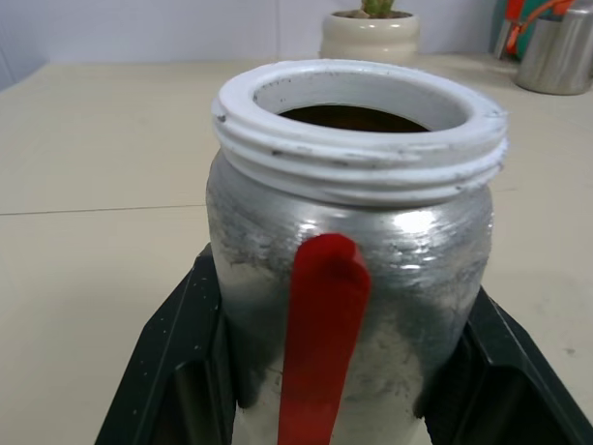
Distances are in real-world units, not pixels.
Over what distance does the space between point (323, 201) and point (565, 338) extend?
0.155m

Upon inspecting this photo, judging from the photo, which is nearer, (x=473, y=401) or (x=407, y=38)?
(x=473, y=401)

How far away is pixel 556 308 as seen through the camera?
0.553ft

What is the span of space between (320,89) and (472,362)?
5.4 centimetres

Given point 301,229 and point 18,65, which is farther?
point 18,65

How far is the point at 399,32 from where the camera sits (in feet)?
1.324

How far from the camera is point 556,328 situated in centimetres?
15.9

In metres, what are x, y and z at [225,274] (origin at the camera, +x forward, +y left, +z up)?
(0.061, 0.011, -0.008)

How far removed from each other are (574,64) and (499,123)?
0.486 metres

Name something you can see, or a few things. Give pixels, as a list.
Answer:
- jar [352,270]

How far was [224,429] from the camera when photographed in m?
0.066

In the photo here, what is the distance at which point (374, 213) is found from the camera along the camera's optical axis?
5.4cm

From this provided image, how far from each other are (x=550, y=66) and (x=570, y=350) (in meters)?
0.405

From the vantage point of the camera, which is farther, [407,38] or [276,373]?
[407,38]

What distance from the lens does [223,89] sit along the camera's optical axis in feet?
0.204

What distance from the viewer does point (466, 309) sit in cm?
6.1

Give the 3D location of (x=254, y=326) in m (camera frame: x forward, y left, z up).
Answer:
(0.061, 0.007, -0.017)

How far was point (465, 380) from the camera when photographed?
0.204 ft
